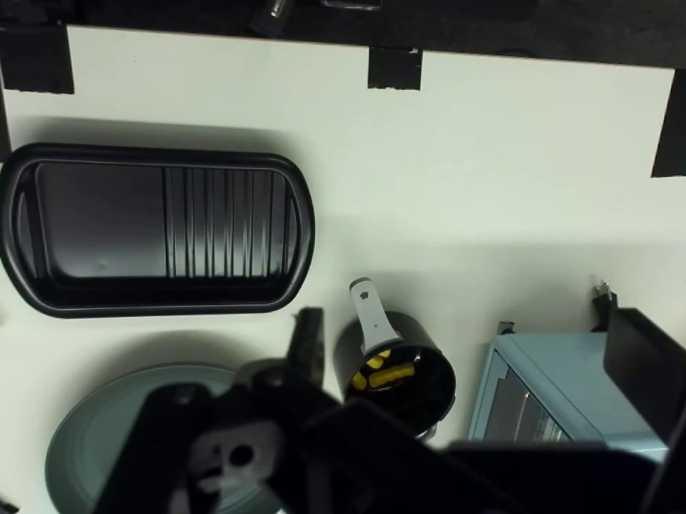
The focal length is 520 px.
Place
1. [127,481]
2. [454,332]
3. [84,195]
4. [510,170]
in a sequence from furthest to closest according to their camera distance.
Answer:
[454,332] > [510,170] > [84,195] > [127,481]

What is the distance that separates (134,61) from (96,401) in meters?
0.32

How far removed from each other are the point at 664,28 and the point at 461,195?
0.94m

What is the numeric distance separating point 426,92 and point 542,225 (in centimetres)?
19.6

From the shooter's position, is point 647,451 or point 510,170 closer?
point 647,451

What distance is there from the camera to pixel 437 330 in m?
0.59

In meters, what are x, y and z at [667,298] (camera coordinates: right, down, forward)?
(0.401, 0.051, 0.634)

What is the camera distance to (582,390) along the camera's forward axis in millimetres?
477

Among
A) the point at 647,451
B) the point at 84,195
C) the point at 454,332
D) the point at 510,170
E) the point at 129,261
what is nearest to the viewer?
the point at 647,451

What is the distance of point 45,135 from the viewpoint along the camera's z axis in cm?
42.6

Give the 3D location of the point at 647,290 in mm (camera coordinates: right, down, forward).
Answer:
(369, 41, 622)

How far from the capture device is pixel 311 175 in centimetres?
48.5

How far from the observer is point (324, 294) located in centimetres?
54.1

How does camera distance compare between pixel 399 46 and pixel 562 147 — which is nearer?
pixel 399 46

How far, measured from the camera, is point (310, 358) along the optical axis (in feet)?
0.42

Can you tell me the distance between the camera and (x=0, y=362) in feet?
1.63

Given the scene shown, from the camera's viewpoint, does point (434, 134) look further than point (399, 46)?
Yes

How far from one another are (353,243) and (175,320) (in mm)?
192

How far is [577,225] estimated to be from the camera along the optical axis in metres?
0.56

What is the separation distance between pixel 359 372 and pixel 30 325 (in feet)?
1.00

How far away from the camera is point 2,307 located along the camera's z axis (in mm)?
477

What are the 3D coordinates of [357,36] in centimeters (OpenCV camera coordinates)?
(1.3, -18.5, 44.1)

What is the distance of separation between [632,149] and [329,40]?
0.34 meters
